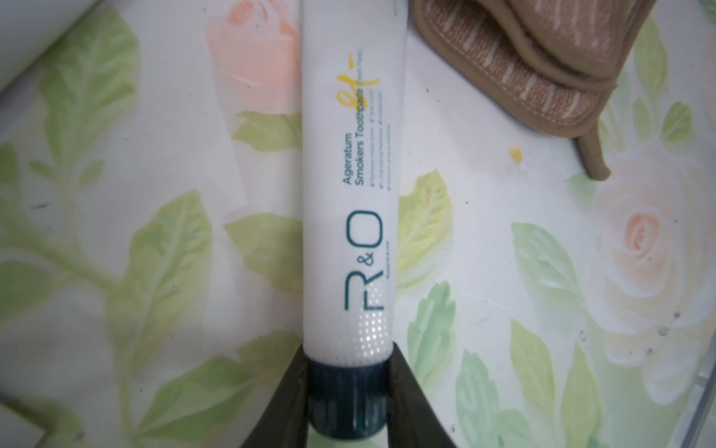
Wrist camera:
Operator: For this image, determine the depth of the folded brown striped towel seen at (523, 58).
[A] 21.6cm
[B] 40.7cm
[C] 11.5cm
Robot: [C] 11.5cm
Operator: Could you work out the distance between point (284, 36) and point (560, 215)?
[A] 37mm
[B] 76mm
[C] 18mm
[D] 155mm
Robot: [D] 155mm
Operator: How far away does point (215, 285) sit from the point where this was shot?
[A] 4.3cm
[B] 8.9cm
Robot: [B] 8.9cm
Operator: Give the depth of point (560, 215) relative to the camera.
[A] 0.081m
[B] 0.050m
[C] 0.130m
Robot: [C] 0.130m
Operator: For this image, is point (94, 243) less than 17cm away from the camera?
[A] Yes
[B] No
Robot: [A] Yes
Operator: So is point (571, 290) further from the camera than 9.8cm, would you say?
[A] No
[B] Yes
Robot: [B] Yes
